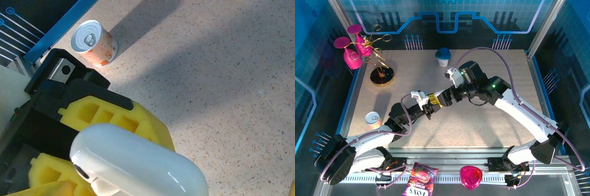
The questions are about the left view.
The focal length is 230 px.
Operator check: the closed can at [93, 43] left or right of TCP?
left
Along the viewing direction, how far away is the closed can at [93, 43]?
approximately 456 millimetres
